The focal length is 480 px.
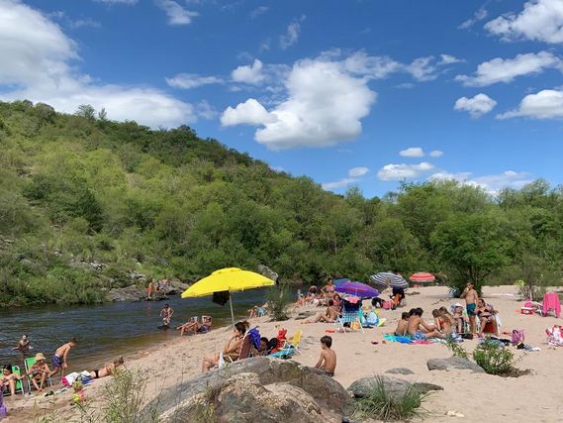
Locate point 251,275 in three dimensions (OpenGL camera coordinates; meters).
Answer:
(-0.81, -1.76, -13.12)

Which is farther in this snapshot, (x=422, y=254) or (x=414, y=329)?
(x=422, y=254)

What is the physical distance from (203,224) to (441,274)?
3012 cm

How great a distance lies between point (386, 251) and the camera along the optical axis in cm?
6084

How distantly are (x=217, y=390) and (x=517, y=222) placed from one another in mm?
59492

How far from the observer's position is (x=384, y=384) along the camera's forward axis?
7.27 metres

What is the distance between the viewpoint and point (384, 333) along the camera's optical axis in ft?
48.6

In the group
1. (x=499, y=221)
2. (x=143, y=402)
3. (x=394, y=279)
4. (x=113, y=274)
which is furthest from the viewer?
(x=499, y=221)

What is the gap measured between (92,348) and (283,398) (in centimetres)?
1362

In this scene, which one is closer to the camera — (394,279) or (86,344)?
(86,344)

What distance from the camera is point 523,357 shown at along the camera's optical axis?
10.9 meters

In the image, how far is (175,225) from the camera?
2415 inches

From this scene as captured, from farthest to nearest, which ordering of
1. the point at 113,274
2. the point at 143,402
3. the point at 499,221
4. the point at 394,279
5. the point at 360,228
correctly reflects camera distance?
1. the point at 360,228
2. the point at 499,221
3. the point at 113,274
4. the point at 394,279
5. the point at 143,402

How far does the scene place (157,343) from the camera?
60.6ft

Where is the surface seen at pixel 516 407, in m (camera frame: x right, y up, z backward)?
(3.42, -2.86, -7.08)

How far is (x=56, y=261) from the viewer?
3729 centimetres

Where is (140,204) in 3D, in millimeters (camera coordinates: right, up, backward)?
(-18729, 913, -63742)

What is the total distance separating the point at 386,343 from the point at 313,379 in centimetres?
673

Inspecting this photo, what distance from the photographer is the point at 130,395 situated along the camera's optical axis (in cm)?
428

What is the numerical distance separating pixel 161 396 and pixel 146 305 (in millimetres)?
26604

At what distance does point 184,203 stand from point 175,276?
22.6 meters

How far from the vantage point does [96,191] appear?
218 feet

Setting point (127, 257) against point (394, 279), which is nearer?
point (394, 279)
